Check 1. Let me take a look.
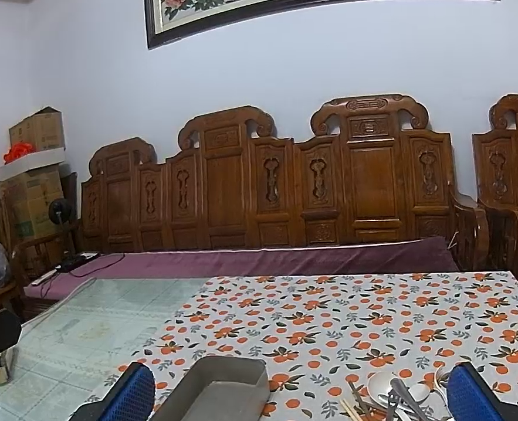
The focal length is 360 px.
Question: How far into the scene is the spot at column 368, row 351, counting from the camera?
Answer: Somewhere near 0.58 m.

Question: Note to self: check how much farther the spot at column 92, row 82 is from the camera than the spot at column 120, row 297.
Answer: Around 1.04 m, I think.

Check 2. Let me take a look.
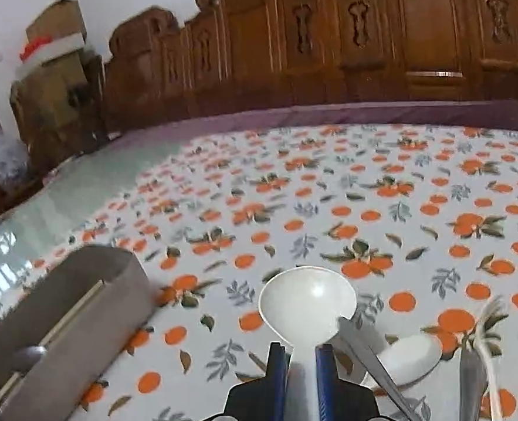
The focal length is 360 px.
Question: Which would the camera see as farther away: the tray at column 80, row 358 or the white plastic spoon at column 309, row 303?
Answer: The farther one is the tray.

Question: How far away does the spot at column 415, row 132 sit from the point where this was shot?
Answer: 0.54 m, roughly.

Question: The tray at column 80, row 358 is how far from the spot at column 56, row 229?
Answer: About 0.45 m apart.

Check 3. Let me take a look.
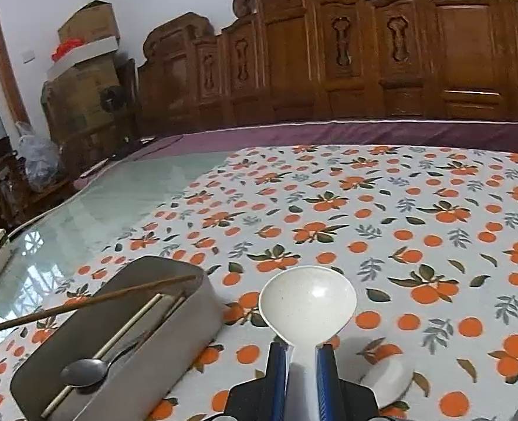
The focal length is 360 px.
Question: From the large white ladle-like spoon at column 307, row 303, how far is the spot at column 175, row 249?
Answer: Best guess: 0.33 m.

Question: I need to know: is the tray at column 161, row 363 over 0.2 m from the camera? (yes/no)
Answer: yes

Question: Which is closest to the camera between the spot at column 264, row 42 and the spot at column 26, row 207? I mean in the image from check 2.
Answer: The spot at column 26, row 207 is the nearer one.

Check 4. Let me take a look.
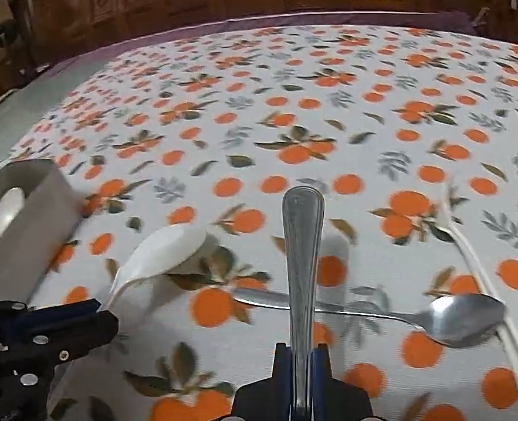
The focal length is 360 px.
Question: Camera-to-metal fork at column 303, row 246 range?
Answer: Depth: 0.15 m.

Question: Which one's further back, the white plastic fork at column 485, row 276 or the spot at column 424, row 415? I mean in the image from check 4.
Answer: The more distant is the white plastic fork at column 485, row 276.

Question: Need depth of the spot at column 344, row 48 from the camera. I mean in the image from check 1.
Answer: Around 1.52 m.

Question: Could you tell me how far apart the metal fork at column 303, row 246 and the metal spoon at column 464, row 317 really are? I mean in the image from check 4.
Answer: Roughly 0.08 m.

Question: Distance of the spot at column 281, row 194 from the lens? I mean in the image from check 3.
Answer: 0.56 m from the camera.

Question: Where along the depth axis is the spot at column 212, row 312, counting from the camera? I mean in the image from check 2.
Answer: The spot at column 212, row 312 sits about 0.30 m away.

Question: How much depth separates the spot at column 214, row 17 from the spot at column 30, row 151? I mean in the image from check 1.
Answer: Depth difference is 0.28 m.

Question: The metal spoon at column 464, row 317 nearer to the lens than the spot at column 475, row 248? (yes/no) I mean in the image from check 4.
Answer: yes

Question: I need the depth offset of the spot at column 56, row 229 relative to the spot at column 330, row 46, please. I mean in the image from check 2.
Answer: Close to -0.60 m.

